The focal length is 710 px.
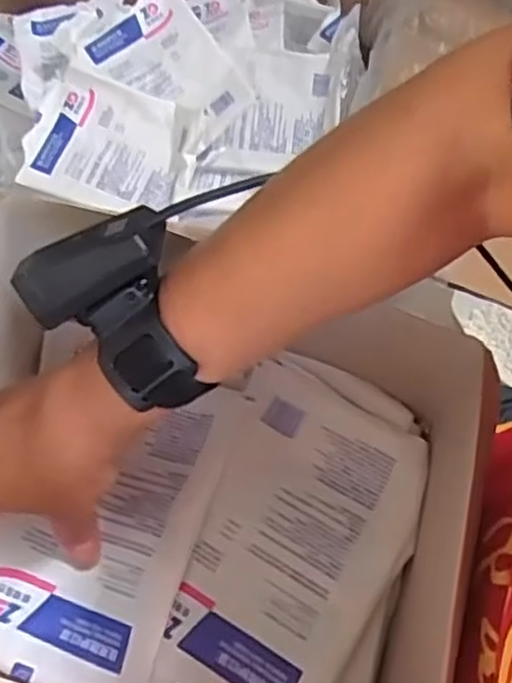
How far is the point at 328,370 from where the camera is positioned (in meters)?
0.445

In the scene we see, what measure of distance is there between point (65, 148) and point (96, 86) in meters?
0.069

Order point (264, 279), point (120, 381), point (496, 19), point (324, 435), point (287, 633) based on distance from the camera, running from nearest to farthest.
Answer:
1. point (264, 279)
2. point (120, 381)
3. point (287, 633)
4. point (324, 435)
5. point (496, 19)

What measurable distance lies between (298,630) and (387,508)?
0.262 ft

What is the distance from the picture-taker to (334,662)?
385mm

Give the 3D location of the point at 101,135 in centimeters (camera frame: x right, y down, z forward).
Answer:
(-15.2, -20.4, 69.5)

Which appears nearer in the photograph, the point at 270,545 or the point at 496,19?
the point at 270,545

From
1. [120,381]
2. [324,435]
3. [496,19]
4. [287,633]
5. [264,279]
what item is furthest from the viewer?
[496,19]

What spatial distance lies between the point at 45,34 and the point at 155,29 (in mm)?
172

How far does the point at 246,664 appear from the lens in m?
0.386

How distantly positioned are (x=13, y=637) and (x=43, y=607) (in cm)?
1.9

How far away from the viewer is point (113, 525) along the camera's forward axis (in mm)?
443

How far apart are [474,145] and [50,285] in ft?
0.659

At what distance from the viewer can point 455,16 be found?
2.242 ft

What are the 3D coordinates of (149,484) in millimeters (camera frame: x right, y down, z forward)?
(-63, 85, 448)

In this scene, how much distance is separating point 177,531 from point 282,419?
87 millimetres

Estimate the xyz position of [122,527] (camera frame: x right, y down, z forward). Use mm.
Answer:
(-77, 107, 440)

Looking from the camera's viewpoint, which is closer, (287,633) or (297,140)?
(287,633)

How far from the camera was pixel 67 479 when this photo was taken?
36.2 centimetres

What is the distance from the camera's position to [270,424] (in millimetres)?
449

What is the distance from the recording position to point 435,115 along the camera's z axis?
9.58 inches

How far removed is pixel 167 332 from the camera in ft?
1.048

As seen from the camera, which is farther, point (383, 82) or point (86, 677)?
point (383, 82)
